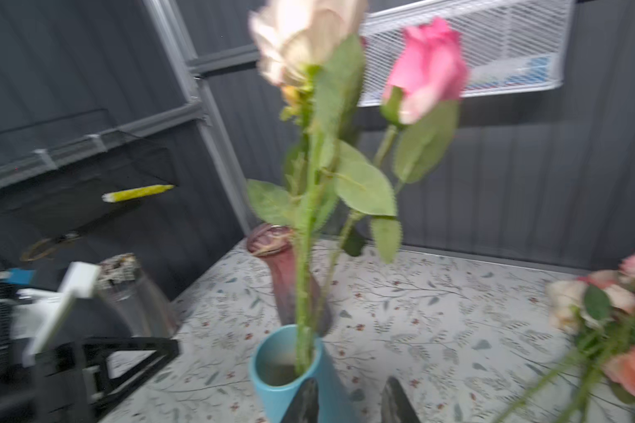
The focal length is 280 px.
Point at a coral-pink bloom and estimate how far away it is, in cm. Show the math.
Location: (430, 70)
Edge pixels: (396, 61), (464, 85)
Size in the image = √((464 - 396)² + (85 - 61)²) = 72 px
True size ≈ 4.3 cm
Distance from the camera = focal length · true size / size in the image = 280 · 4.3 / 72 = 16.7 cm
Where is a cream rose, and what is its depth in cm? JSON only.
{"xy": [304, 24], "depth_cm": 16.4}
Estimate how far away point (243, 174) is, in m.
0.90
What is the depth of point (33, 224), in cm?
45.9
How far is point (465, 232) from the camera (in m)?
0.65
